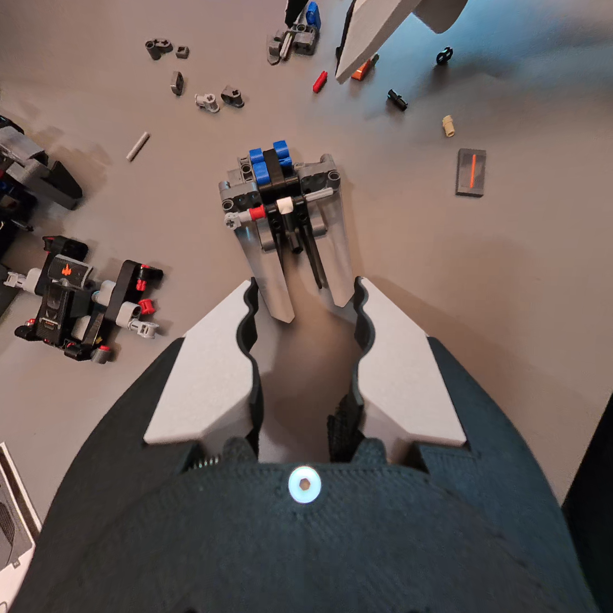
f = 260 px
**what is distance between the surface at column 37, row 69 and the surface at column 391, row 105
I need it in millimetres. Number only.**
275

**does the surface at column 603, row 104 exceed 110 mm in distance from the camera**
yes

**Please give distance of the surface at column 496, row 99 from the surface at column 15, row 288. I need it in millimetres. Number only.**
345

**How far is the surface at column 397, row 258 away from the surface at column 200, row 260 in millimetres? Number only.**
126

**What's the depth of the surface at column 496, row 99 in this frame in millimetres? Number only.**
175

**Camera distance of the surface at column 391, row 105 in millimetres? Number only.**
179

